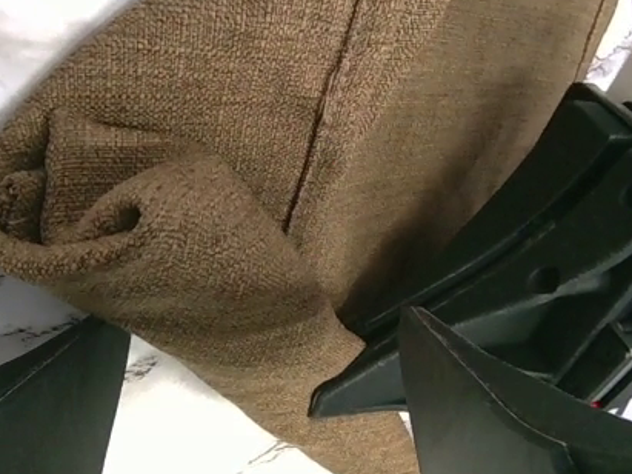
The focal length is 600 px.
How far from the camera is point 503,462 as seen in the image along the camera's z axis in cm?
7.9

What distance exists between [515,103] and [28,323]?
18.6 cm

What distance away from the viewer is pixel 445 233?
0.24 metres

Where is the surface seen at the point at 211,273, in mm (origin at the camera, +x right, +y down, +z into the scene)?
(-22, 8, 128)

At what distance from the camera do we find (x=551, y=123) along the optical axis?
189mm

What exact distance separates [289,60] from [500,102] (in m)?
0.11

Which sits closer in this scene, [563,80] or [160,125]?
[160,125]

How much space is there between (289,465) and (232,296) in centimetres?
13.8

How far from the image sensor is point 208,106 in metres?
0.13

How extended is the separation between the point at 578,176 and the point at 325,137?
77mm

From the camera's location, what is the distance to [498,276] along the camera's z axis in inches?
7.17

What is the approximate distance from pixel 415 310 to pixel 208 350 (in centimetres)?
5.2

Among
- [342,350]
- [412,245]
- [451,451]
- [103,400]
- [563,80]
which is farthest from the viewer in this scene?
[563,80]

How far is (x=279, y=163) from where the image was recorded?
15.5 cm

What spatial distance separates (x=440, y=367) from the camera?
0.365 feet

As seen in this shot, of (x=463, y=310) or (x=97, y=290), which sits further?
(x=463, y=310)

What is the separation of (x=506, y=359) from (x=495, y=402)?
0.384 ft

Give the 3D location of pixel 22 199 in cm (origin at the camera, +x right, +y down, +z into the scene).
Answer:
(-5.6, -0.7, 11.2)

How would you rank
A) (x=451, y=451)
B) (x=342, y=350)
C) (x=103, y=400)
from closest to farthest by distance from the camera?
(x=451, y=451) → (x=103, y=400) → (x=342, y=350)

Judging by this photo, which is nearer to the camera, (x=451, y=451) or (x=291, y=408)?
(x=451, y=451)

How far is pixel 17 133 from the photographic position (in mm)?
109

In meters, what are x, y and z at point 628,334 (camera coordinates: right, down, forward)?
(0.094, 0.030, 0.185)

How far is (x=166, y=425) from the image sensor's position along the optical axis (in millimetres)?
182
